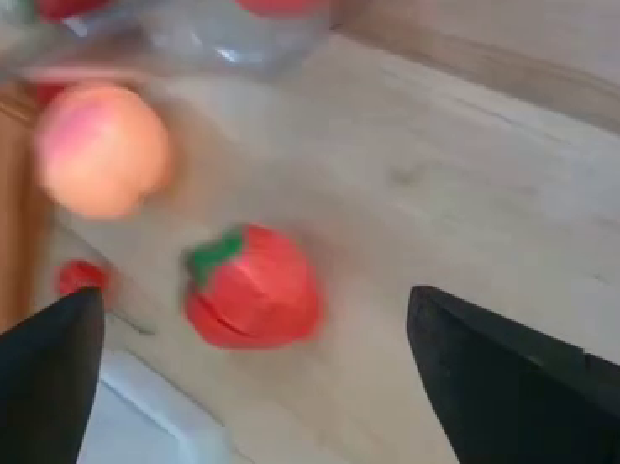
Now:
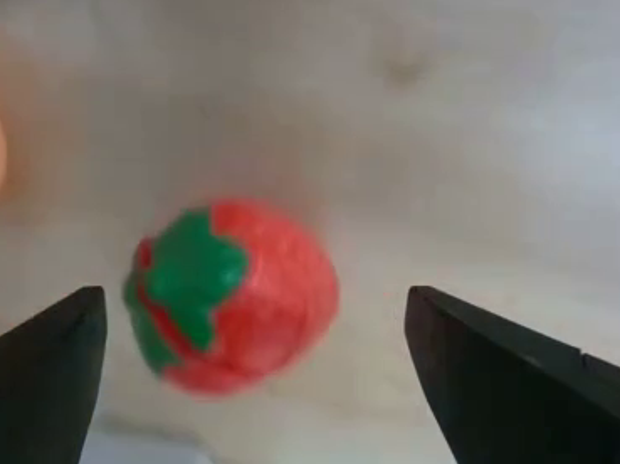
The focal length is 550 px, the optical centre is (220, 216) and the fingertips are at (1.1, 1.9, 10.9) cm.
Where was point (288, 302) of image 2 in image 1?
[273, 289]
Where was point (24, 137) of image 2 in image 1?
[185, 167]
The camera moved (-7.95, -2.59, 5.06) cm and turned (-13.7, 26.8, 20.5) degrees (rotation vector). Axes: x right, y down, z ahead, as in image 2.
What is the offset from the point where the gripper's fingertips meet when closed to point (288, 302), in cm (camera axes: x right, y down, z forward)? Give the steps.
Match in image 1: (273, 289)
Lens distortion: small
With the camera's turn undone = (273, 289) rotated by (13.7, -26.8, -20.5) degrees = (10, 182)
Disparity in x = 10 - 288 = -278 px
Pixels from centre = 10 - 220 = -210 px
Depth = (focal length * move right - pixels from centre * move ahead) / disparity = (550 * (-7.95) - (-210) * 5.06) / (-278) = (-4372.5 - (-1062.6)) / (-278) = -3309.9 / (-278) = 11.9 cm
Right of the camera = (x - centre x) * depth / focal length = (288 - 220) * 11.9 / 550 = 1.5 cm
Down from the camera = (y - centre y) * depth / focal length = (302 - 216) * 11.9 / 550 = 1.9 cm
From the fingertips = (right, down, depth) - fingertips = (1.5, 1.9, 11.9) - (1.1, 1.9, 10.9) = (0.4, 0.0, 1.0) cm
Would closing now pinch that exact spot? maybe
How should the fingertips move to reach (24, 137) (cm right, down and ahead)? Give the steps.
Match in image 1: (185, 167)
Lens distortion: small
With the camera's turn undone = (185, 167) rotated by (13.7, -26.8, -20.5) degrees = (-156, 82)
Disparity in x = -156 - 24 = -180 px
Pixels from centre = -156 - 220 = -376 px
Depth = (focal length * move right - pixels from centre * move ahead) / disparity = (550 * (-7.95) - (-376) * 5.06) / (-180) = (-4372.5 - (-1902.56)) / (-180) = -2469.94 / (-180) = 13.7 cm
Right of the camera = (x - centre x) * depth / focal length = (24 - 220) * 13.7 / 550 = -4.9 cm
Down from the camera = (y - centre y) * depth / focal length = (137 - 216) * 13.7 / 550 = -2.0 cm
From the fingertips = (right, down, depth) - fingertips = (-4.9, -2.0, 13.7) - (1.1, 1.9, 10.9) = (-6.0, -3.9, 2.8) cm
Would closing now pinch that exact spot? no
